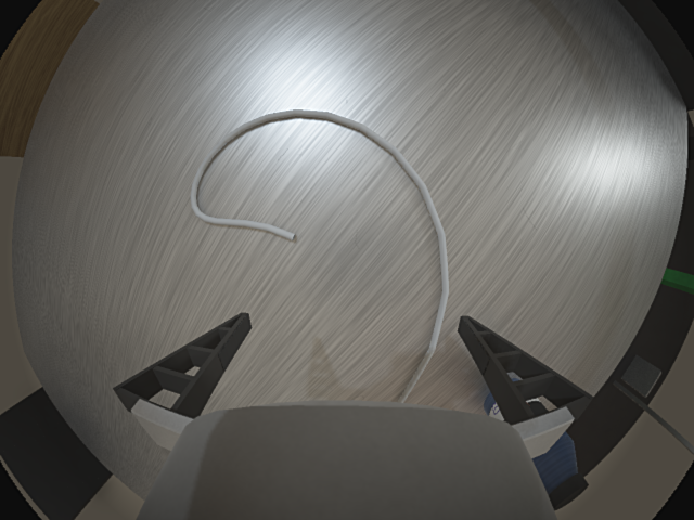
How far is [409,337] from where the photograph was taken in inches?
7.29

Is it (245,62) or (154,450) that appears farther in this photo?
(154,450)

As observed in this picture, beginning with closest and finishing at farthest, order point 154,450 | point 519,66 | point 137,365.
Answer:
point 519,66 < point 137,365 < point 154,450

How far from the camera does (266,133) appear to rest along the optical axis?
0.166 metres

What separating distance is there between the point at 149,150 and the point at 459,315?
0.319 meters

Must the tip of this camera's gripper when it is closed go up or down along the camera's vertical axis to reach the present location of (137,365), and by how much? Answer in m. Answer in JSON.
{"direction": "down", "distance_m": 0.104}

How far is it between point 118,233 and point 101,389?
322 mm

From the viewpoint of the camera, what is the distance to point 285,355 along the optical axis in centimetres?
19.4

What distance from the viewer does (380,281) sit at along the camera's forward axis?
0.588 feet

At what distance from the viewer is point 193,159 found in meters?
0.172

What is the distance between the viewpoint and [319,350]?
0.628ft

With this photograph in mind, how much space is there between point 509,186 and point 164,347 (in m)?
0.358

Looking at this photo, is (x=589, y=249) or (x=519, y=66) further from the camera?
(x=589, y=249)

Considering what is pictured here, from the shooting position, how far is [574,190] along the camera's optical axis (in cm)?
15.5

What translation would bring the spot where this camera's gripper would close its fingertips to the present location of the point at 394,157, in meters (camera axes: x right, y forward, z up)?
(0.030, 0.057, 0.101)

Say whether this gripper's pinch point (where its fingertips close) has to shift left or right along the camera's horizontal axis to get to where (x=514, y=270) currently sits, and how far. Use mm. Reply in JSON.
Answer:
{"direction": "right", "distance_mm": 133}

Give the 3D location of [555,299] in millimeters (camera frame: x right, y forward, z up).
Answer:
(194, 173, -37)

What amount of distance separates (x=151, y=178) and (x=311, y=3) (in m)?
0.224

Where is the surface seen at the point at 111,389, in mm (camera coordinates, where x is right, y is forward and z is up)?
(-384, 235, -211)

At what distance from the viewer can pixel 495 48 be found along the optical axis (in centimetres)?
13.9

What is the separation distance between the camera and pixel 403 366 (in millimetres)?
190

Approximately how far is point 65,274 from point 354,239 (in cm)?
44.6

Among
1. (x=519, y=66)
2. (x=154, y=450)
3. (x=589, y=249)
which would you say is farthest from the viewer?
(x=154, y=450)

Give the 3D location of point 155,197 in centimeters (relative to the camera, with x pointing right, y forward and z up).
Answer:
(-17.8, 17.9, 5.8)

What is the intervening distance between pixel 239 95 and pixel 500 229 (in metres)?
0.236

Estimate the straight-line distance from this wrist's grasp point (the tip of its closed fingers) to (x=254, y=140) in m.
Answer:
0.154

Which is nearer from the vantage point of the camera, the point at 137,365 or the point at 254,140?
the point at 254,140
